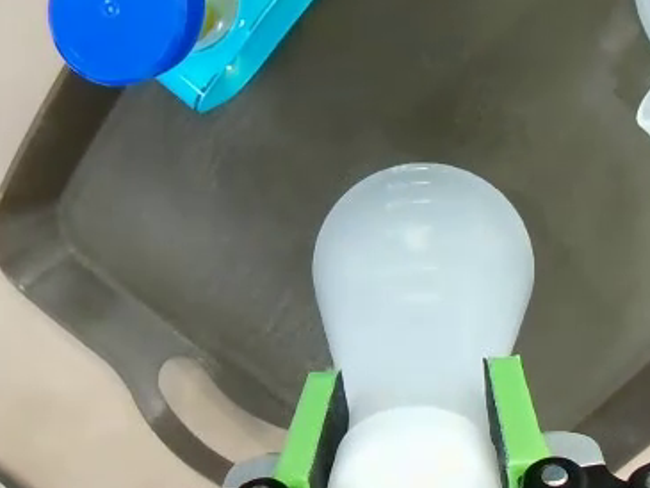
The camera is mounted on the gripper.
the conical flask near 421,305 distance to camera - 7 inches
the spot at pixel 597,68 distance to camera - 9 inches
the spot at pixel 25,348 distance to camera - 13 inches
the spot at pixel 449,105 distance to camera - 9 inches
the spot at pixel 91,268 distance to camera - 11 inches
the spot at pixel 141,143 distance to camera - 10 inches
